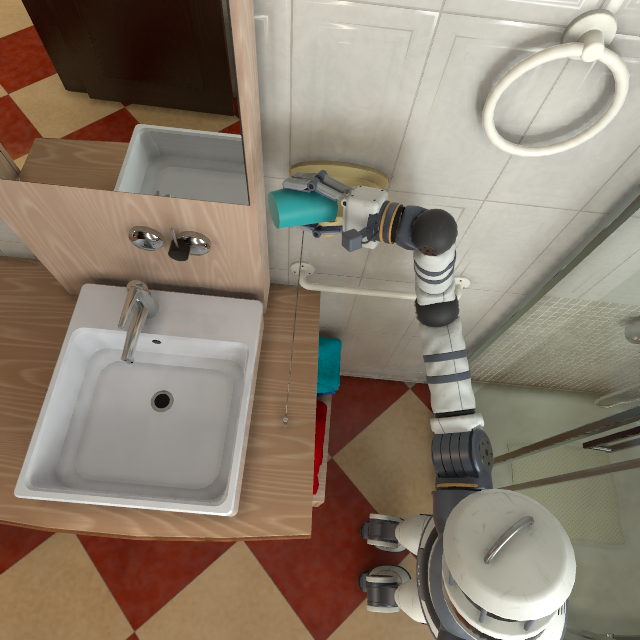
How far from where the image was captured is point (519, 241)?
107.6cm

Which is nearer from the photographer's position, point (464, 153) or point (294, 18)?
point (294, 18)

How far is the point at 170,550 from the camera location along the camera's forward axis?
1718 mm

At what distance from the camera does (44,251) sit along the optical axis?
108.8cm

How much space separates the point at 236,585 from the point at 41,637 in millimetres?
659

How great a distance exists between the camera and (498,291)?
1293mm

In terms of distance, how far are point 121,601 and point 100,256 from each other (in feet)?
4.183

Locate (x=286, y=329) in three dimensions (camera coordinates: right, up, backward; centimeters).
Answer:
(-9.2, -2.6, -128.8)

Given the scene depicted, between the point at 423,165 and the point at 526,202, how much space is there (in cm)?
24.1

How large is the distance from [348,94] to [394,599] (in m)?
1.255

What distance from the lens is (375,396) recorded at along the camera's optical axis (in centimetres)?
201.1

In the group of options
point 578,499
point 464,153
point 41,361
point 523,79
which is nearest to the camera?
point 523,79

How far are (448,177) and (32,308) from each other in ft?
3.644

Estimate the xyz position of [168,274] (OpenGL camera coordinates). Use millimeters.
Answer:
(-369, 111, -1141)

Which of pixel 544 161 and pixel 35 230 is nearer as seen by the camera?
pixel 544 161

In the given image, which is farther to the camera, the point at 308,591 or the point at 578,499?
the point at 578,499

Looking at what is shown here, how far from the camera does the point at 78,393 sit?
1132mm

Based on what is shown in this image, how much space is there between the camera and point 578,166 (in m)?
0.857

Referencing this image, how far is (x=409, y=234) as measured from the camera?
27.76 inches

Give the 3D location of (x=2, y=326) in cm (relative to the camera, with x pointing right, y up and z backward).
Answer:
(-83.7, -1.7, -123.7)

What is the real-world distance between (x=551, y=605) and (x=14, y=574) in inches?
72.85

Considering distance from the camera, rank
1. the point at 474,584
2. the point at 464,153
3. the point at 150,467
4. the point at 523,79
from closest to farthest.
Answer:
the point at 474,584, the point at 523,79, the point at 464,153, the point at 150,467

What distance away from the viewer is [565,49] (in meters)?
0.625
